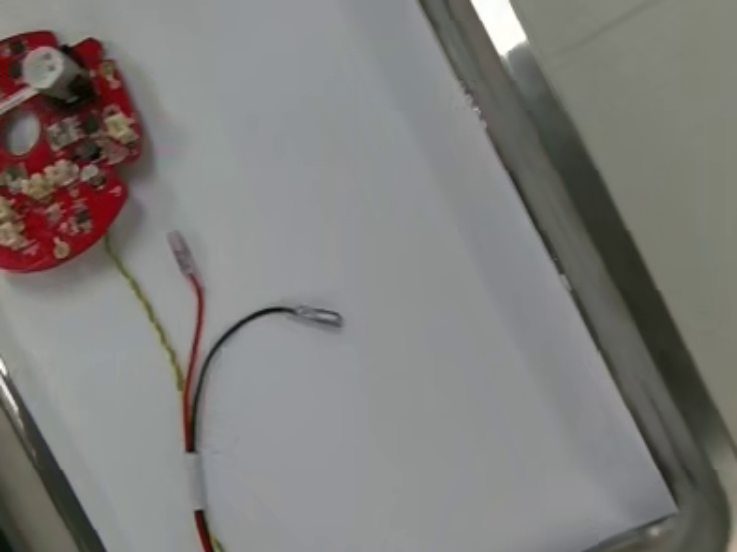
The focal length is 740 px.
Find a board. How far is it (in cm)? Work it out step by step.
Pixel: (57, 174)
Opposite edges: (72, 45), (72, 259)
Apparent span = 259 - 45 = 214 px
True span ≈ 8.1 cm
Depth = focal length * true span / apparent span = 740 * 8.1 / 214 = 28.0 cm
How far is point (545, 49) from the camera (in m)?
0.264
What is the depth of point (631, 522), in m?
0.274
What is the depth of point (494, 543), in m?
0.280
